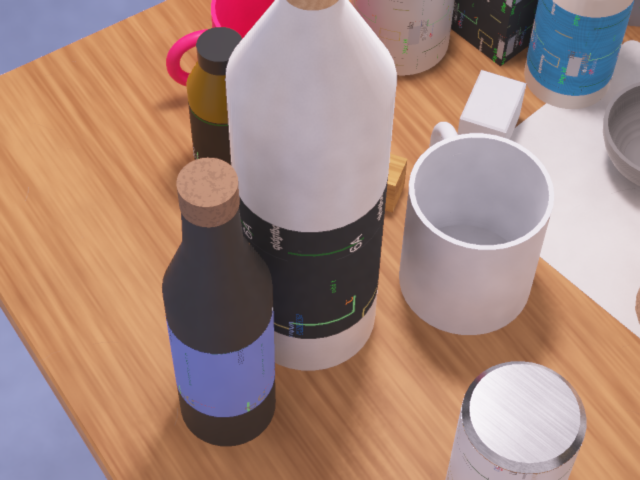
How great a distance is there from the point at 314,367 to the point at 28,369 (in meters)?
1.14

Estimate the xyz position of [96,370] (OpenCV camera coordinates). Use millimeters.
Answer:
(-143, 83, 847)

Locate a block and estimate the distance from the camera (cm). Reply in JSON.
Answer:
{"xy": [492, 106], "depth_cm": 92.6}

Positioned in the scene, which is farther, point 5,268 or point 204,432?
point 5,268

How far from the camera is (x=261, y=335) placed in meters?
0.73

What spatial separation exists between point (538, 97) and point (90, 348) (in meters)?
0.38

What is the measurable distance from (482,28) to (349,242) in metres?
0.31

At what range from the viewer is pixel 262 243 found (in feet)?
2.45

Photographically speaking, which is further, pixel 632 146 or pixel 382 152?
pixel 632 146

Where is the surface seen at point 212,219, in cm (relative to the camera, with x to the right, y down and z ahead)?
(-5.2, -1.0, 64.5)

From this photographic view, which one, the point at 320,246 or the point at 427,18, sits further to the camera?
the point at 427,18

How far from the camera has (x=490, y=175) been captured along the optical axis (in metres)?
0.86

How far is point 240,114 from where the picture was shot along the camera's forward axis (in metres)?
0.67

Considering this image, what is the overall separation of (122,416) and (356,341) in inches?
6.07

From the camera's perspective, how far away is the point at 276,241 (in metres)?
0.74

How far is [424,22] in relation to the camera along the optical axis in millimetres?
942

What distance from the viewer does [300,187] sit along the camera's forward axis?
689 mm

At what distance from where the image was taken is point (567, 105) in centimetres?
97.2
